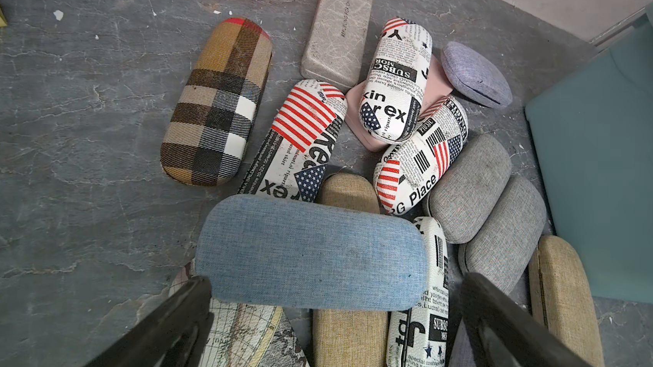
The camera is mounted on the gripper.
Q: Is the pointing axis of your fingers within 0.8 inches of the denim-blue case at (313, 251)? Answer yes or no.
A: No.
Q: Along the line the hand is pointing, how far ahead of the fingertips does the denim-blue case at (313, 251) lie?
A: About 2.2 inches along the axis.
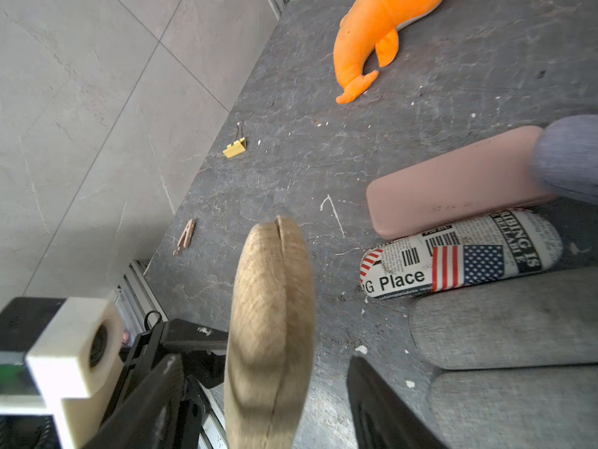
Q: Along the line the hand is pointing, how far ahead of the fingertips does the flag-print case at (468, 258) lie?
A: About 5.1 inches along the axis.
